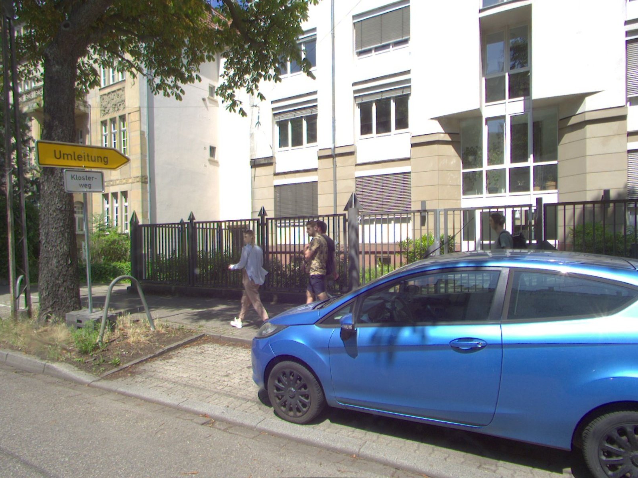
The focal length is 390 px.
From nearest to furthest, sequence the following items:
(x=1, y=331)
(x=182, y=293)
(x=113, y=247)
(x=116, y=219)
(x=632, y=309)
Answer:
(x=632, y=309) < (x=1, y=331) < (x=182, y=293) < (x=113, y=247) < (x=116, y=219)

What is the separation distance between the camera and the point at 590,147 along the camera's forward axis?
11.4 metres

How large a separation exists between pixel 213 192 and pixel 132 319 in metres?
19.4

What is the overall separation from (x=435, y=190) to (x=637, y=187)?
546cm

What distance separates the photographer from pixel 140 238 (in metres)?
12.2

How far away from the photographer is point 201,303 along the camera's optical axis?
9.40 m

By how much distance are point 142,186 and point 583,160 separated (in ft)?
64.3

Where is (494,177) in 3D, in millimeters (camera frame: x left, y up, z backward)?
(-6013, 2036, -13501)

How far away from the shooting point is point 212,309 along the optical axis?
857cm

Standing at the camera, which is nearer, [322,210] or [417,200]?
[417,200]

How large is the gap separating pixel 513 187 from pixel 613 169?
3.98 meters

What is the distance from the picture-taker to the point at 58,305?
6.61m

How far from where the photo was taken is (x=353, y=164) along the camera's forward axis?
49.0 ft

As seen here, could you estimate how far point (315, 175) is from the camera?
51.7ft

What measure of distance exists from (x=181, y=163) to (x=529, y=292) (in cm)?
2301

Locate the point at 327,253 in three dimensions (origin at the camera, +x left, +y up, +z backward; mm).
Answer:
(-139, -244, -6669)

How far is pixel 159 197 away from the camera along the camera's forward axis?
21792 millimetres

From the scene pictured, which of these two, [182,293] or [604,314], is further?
[182,293]

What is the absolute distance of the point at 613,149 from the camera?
438 inches

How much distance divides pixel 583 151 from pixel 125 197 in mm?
21244

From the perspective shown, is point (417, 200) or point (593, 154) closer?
point (593, 154)

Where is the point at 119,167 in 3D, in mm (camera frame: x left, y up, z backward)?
(3346, 1153, -6565)

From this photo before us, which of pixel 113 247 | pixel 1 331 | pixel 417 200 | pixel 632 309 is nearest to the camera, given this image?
pixel 632 309
